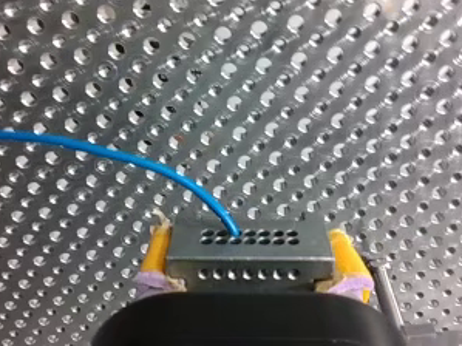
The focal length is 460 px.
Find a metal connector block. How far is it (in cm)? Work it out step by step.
Location: (277, 257)
Endpoints: (167, 256), (332, 256)
Apparent span = 332 − 167 = 165 px
Physical span ≈ 4.0 cm
Distance = focal length × physical span / apparent span = 460 × 4.0 / 165 = 11.2 cm
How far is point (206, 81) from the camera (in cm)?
26.9
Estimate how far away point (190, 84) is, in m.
0.270
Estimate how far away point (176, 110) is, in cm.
27.8
